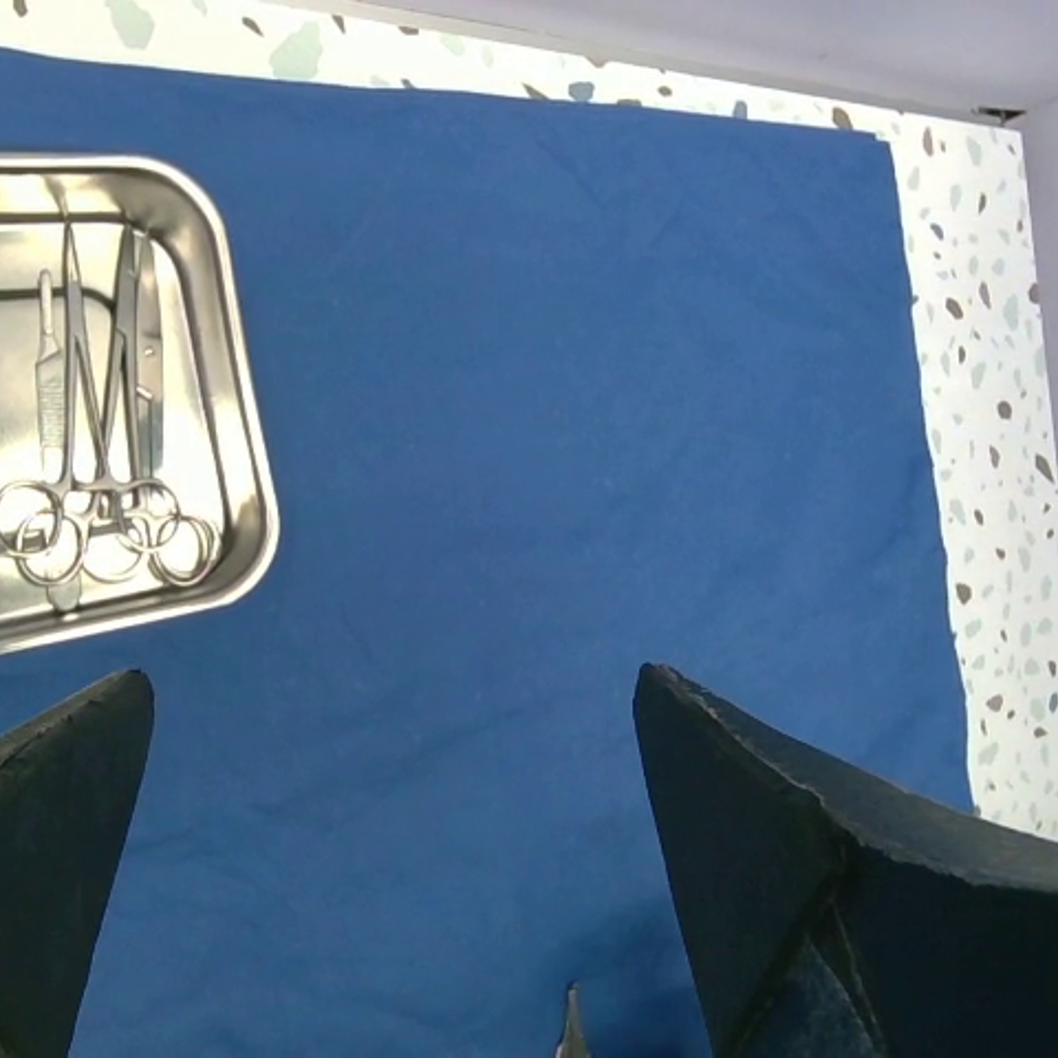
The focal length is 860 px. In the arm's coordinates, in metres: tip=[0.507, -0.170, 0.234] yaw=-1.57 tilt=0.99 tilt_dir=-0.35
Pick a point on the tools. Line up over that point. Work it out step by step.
Tools: pixel (98, 519)
Spot straight below the gripper: (162, 626)
Offset right in the image ≈ -0.025 m
Offset up in the image ≈ 0.041 m
Image right, in the arm's axes = (cos(yaw), sin(yaw)) = (cos(-1.57), sin(-1.57)) = (0.001, -1.000)
Image up, in the arm's axes = (-sin(yaw), cos(yaw)) = (1.000, 0.001)
Move = offset right × image right + offset up × image up = -0.025 × (0.001, -1.000) + 0.041 × (1.000, 0.001) = (0.041, 0.025) m
New position = tip + move = (0.507, -0.170) + (0.041, 0.025) = (0.548, -0.145) m
Distance to move = √(0.041² + 0.025²) = 0.048 m
Already lined up (within 0.02 m)? 0.048 ≥ 0.02, so no
